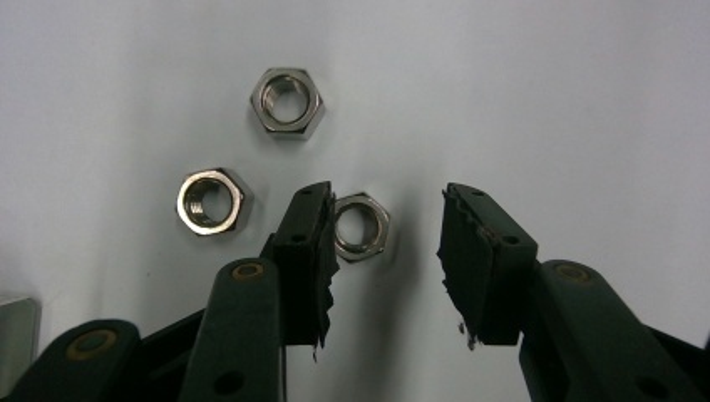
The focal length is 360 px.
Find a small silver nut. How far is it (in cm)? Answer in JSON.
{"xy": [282, 81], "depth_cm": 11.7}
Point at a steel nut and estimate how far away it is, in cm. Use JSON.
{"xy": [354, 253], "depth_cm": 12.2}
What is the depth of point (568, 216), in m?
0.126
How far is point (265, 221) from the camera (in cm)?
12.4
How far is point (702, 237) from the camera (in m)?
0.126
